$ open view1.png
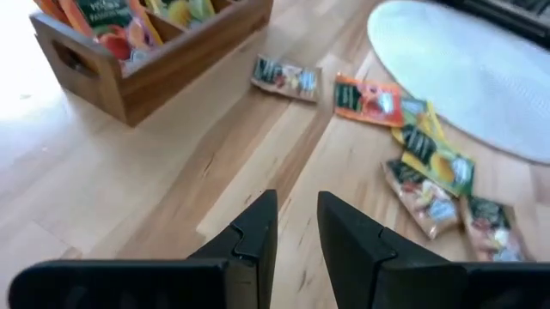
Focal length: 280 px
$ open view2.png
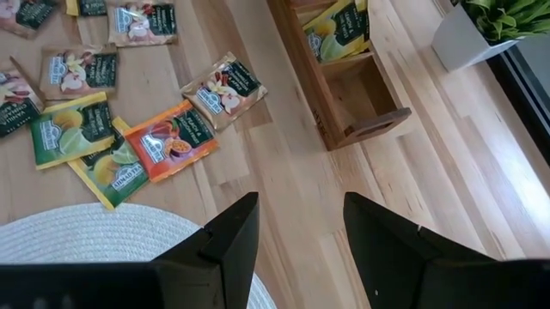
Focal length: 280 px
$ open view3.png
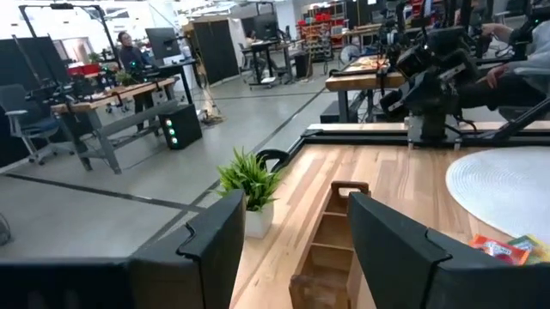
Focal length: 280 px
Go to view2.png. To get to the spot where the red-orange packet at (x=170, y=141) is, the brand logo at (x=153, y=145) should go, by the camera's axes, 1.6 centimeters right, 0.5 centimeters up and 0.4 centimeters forward.
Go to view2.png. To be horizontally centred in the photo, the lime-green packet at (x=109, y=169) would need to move right.
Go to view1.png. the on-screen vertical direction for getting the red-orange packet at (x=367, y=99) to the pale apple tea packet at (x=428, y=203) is down
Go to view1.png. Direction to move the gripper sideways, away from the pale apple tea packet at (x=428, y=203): left.
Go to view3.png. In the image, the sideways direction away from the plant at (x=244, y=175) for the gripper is right.
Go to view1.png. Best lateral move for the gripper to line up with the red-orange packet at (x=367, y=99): right.
